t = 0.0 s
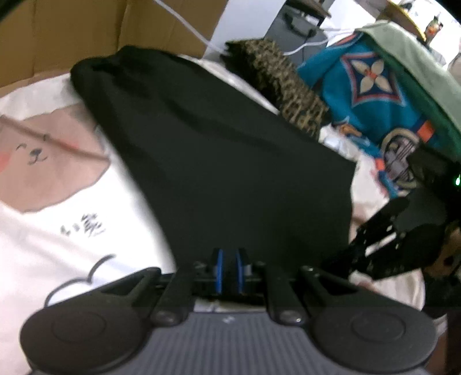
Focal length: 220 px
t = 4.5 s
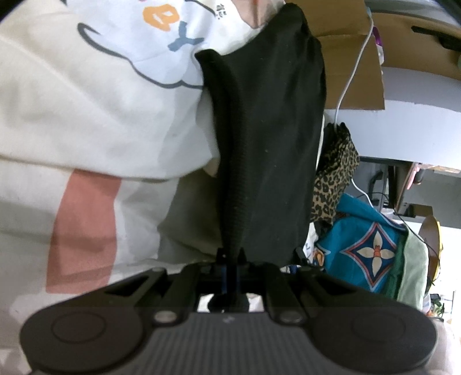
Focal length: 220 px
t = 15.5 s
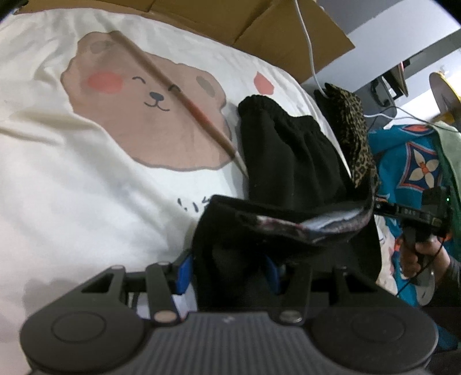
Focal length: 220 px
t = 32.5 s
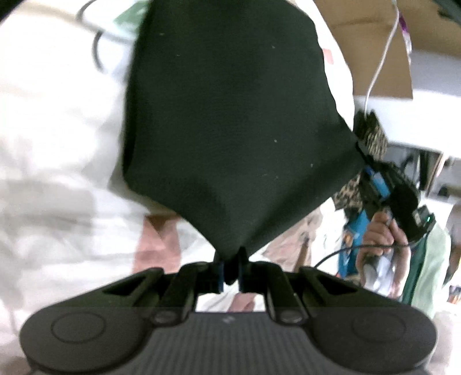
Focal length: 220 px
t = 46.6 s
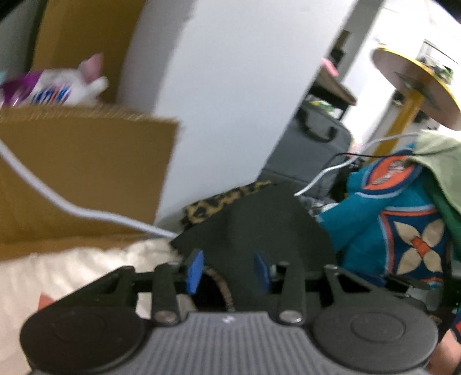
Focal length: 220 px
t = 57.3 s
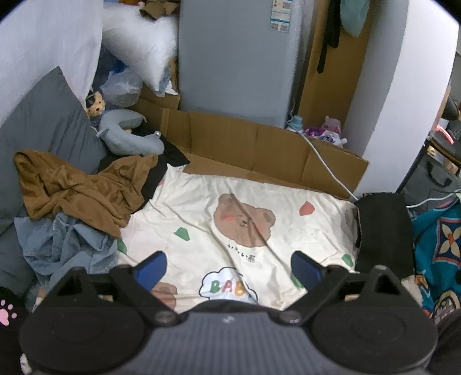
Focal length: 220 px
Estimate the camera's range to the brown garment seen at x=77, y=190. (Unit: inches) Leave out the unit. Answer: 18.6
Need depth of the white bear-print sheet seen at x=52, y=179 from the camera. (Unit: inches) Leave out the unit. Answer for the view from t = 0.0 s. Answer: 8.2
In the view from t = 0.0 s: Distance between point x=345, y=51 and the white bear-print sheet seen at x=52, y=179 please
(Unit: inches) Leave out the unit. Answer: 29.6
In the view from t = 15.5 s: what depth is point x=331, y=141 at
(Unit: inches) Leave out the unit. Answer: 17.5
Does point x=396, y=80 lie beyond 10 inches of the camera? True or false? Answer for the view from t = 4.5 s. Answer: true
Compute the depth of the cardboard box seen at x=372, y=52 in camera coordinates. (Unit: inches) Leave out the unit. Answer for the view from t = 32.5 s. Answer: 14.3
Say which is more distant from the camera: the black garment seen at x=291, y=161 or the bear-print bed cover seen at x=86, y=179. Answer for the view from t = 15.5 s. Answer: black garment
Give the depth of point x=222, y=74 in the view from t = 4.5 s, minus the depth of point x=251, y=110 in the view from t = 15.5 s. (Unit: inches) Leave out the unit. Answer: -3.8
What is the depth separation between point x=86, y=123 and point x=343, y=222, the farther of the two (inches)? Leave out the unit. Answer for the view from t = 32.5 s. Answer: 17.2
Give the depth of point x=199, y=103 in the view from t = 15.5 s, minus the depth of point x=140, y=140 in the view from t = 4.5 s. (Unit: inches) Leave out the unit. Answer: 4.0
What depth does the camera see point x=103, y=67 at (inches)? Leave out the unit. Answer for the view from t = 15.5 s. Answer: 6.2
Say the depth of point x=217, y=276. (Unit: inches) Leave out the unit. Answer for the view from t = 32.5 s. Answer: 4.1
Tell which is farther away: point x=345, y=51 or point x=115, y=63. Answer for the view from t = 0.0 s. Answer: point x=345, y=51
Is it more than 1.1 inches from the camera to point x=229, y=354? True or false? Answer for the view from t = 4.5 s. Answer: true
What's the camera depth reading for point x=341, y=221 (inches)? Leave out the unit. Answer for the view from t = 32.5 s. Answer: 20.8
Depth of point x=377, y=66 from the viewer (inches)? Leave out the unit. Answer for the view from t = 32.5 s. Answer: 15.3
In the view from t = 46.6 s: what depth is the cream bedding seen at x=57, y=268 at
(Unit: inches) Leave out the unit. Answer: 8.5
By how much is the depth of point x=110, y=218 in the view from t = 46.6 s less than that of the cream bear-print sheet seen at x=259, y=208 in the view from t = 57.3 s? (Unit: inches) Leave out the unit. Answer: 17.8
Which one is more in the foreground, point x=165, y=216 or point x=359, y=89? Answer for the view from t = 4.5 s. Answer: point x=165, y=216
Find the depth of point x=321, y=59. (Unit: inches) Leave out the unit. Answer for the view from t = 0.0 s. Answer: 20.3
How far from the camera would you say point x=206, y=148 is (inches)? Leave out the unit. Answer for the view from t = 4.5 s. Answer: 6.0
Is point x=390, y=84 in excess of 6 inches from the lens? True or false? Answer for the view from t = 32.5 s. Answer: true
